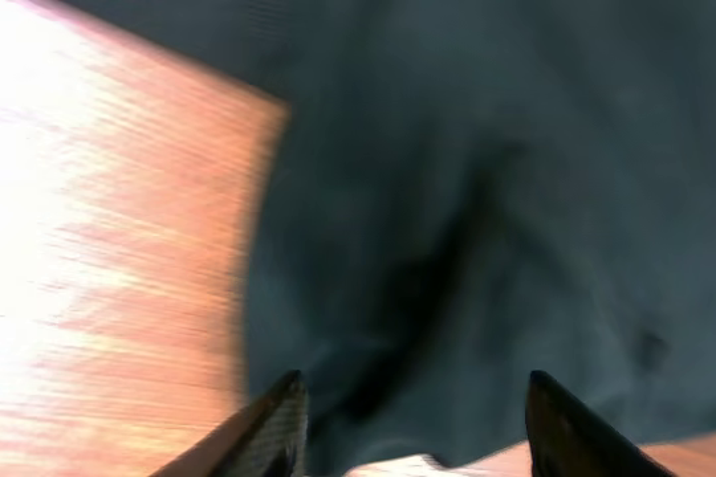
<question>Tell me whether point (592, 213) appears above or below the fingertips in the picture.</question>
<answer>In the picture, point (592, 213) is above the fingertips.</answer>
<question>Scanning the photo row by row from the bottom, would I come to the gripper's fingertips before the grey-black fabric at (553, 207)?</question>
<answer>Yes.</answer>
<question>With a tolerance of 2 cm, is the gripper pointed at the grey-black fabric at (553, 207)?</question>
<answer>No</answer>
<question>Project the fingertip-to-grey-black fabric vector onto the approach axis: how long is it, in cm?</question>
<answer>That'd be 8.8 cm.</answer>
